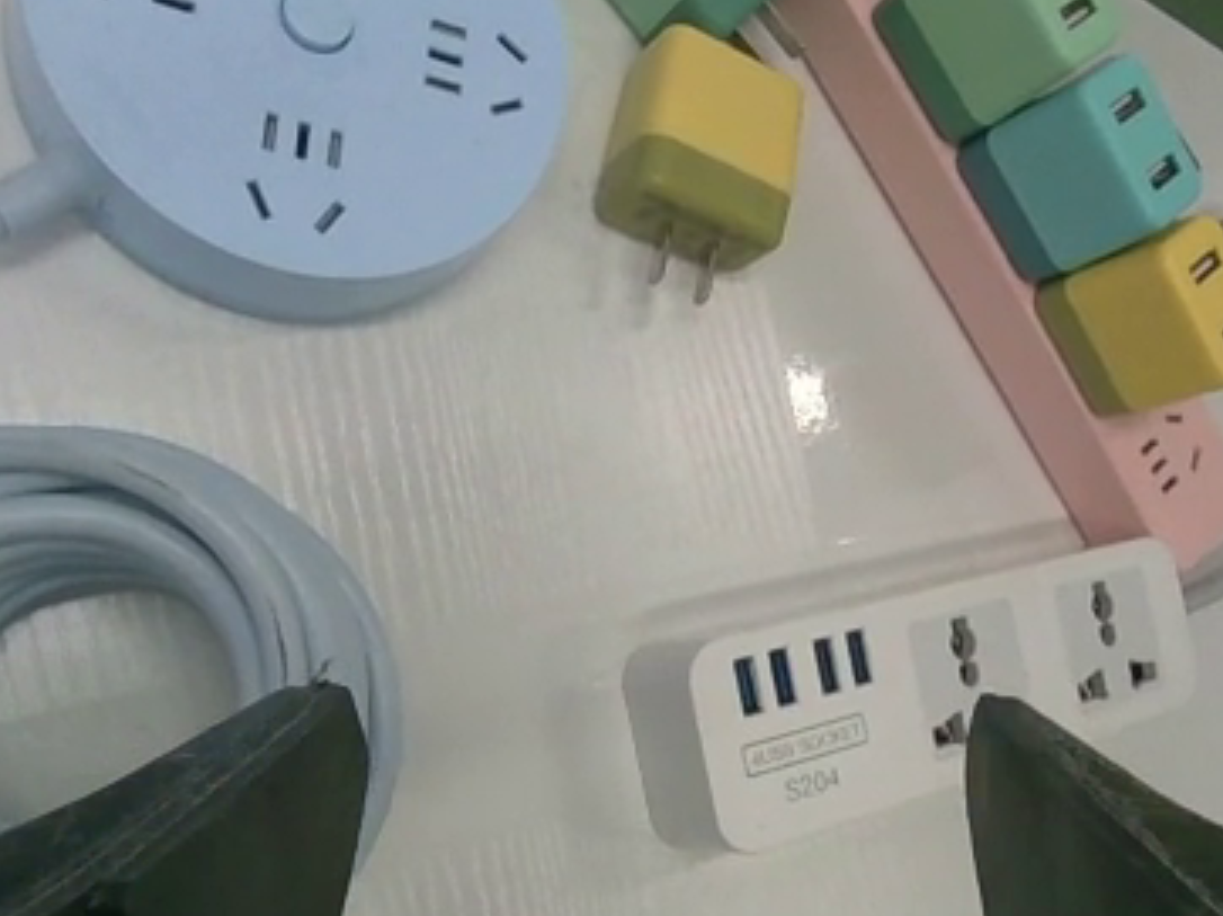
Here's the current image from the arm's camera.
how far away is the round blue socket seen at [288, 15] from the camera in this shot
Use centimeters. roughly 25.6cm
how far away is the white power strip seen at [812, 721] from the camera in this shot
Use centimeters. roughly 29.9cm
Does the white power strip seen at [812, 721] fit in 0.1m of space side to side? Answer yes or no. yes
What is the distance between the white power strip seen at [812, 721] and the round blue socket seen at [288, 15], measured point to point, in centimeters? roughly 18.2cm
